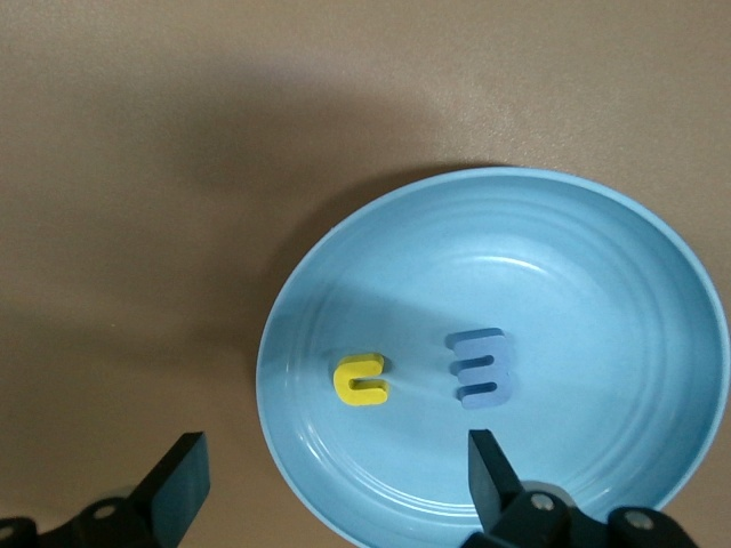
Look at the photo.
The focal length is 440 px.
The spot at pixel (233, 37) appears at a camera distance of 0.171 metres.
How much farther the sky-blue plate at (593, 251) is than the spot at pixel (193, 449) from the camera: 0.047 metres.
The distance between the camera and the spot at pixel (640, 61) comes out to 0.168 metres.
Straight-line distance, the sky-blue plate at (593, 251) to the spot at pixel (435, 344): 0.078 metres.
